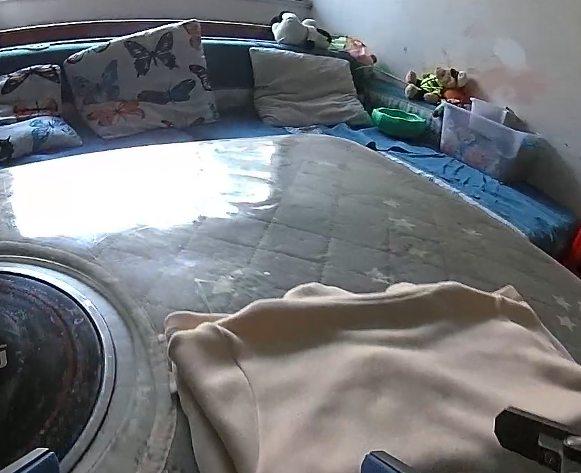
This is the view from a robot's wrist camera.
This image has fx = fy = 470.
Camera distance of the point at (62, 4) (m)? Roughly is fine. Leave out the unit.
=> 2.2
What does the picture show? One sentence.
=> A beige piece of fabric lies on a table with a shiny, star-patterned cover, with cushioned seating and soft toys behind it.
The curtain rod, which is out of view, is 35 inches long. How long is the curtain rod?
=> 35 inches
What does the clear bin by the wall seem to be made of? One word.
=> Plastic
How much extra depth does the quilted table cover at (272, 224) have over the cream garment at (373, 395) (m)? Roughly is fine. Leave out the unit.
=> 0.2
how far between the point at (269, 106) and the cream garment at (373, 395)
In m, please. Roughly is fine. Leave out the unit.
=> 2.2
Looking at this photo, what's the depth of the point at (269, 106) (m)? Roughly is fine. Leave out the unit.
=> 2.3
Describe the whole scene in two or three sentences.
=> A table with a shiny grey quilted-look cover fills most of the view, with a beige cloth item at the front and a round dark object at the left. Behind it is blue seating with butterfly-print cushions and a plain pale one. Soft toys, a green basket and a clear bin sit along the back and right side.
